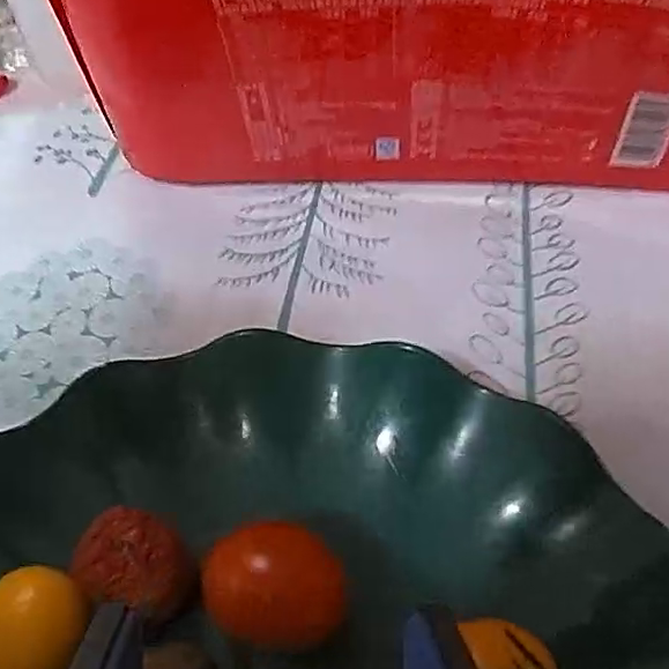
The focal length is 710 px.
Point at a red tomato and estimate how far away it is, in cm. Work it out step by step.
Position in the image: (272, 584)
Opposite edges: (201, 585), (344, 585)
Size in the image = 344 − 201 = 143 px
Actual size ≈ 3.6 cm
Distance from the camera = focal length × actual size ÷ size in the image = 710 × 3.6 ÷ 143 = 17.9 cm
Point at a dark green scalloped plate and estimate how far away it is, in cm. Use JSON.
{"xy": [445, 490], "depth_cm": 19.2}
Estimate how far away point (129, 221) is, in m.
0.279
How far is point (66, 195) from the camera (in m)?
0.293
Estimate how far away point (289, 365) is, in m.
0.205
